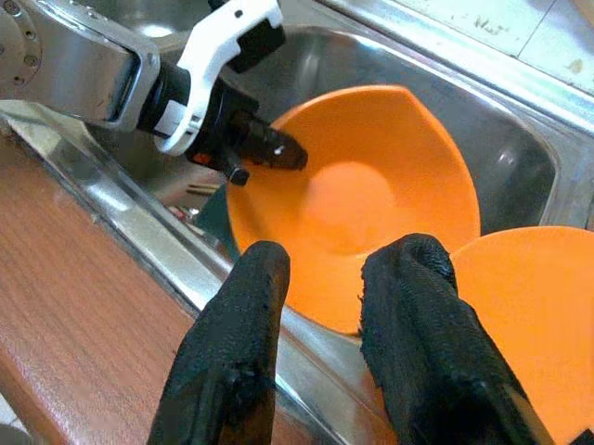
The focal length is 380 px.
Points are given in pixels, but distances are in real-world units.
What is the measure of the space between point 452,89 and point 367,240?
0.236 meters

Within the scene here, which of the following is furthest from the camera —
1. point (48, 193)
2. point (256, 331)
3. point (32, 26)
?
point (48, 193)

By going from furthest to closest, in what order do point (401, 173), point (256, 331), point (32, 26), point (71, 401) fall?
point (401, 173) → point (32, 26) → point (71, 401) → point (256, 331)

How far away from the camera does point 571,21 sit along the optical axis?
0.411 metres

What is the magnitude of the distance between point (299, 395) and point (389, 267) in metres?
0.098

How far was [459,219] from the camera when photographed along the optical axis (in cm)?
29.0

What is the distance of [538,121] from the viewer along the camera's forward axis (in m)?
0.403

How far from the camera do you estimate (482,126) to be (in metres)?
0.426

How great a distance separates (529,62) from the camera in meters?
0.451

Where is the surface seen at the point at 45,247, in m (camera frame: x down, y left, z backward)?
(0.014, 0.128, -0.191)

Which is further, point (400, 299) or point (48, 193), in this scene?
point (48, 193)

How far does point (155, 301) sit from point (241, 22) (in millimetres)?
166

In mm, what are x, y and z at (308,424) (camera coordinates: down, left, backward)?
(83, -5, -152)

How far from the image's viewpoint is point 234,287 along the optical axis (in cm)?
7.7

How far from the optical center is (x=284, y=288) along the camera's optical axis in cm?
9.0

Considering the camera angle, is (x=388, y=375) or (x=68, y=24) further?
(x=68, y=24)

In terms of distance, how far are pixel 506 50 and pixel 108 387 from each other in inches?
21.01

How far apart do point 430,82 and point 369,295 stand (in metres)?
0.424

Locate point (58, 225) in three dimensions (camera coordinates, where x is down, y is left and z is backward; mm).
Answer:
(3, 129, -203)

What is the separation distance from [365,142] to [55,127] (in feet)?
0.741

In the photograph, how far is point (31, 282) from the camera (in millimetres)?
176

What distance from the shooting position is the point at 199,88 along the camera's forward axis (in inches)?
8.86

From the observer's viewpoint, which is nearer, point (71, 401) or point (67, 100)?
point (71, 401)
